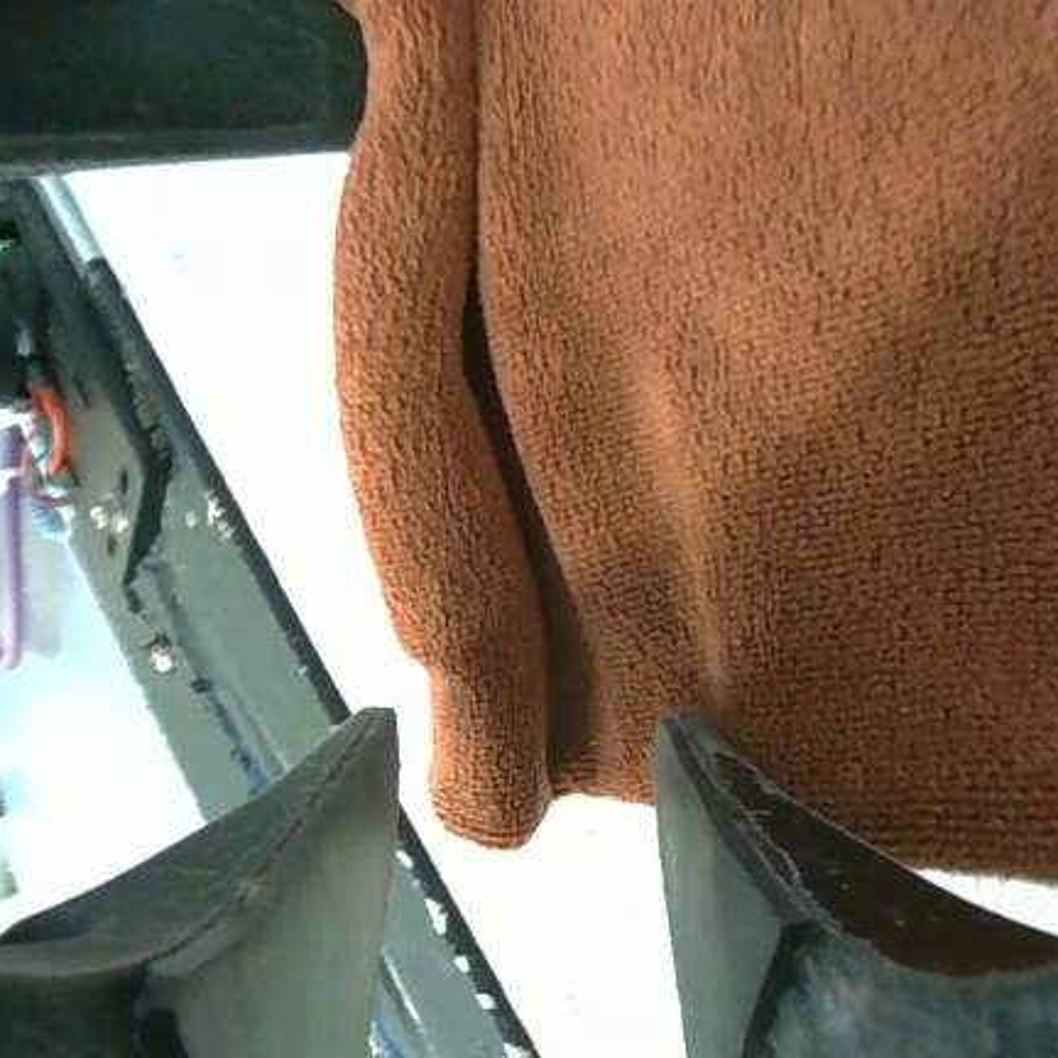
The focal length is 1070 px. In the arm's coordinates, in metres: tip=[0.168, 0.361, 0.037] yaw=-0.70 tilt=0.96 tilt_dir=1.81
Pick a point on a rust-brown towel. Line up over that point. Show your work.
Rust-brown towel: at (993, 324)
Spot straight below the gripper: (627, 682)
Gap right in the picture ≈ 0.050 m
Gap up in the picture ≈ 0.057 m
Picture right, in the arm's axes = (cos(yaw), sin(yaw)) = (cos(-0.70), sin(-0.70)) = (0.765, -0.644)
Picture up, in the arm's axes = (-sin(yaw), cos(yaw)) = (0.644, 0.765)
Move = gap right × picture right + gap up × picture up = 0.050 × (0.765, -0.644) + 0.057 × (0.644, 0.765) = (0.075, 0.011) m
Goal = tip + move = (0.168, 0.361) + (0.075, 0.011) = (0.243, 0.372) m
Length of the move = √(0.075² + 0.011²) = 0.076 m
Already lined up (within 0.02 m)? 0.076 ≥ 0.02, so no
